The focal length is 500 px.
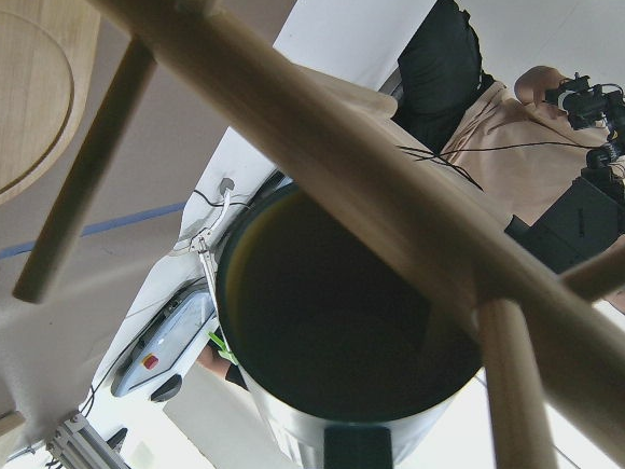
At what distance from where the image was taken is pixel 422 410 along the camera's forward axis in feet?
0.41

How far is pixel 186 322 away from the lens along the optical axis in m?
1.09

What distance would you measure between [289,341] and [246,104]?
10.4 cm

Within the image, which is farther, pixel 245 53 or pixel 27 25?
pixel 27 25

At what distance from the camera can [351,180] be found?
12.3 centimetres

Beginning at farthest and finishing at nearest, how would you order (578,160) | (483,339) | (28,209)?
(578,160), (28,209), (483,339)

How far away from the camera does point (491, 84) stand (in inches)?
56.18

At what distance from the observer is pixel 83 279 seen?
1.494ft

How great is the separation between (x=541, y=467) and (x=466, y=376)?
0.172 ft

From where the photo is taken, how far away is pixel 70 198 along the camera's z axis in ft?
0.47

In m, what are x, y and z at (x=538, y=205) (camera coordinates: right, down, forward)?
(0.617, -0.080, 1.365)

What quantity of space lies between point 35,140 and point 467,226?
0.27 meters

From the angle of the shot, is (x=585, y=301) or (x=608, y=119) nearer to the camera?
(x=585, y=301)

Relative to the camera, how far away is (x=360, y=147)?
0.408 ft

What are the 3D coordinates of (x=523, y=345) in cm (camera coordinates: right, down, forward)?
(4.2, 2.2, 10.1)

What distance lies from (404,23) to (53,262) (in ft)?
3.10

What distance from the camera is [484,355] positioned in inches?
4.12

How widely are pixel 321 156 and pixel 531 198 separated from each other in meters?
1.38

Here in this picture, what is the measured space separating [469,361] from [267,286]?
7.4 centimetres

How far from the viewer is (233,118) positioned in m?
0.14

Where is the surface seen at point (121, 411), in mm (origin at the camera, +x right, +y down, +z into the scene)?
(-487, 450, 1281)

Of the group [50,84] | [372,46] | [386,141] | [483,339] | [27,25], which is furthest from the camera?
[372,46]

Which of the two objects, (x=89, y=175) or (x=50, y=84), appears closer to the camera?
(x=89, y=175)
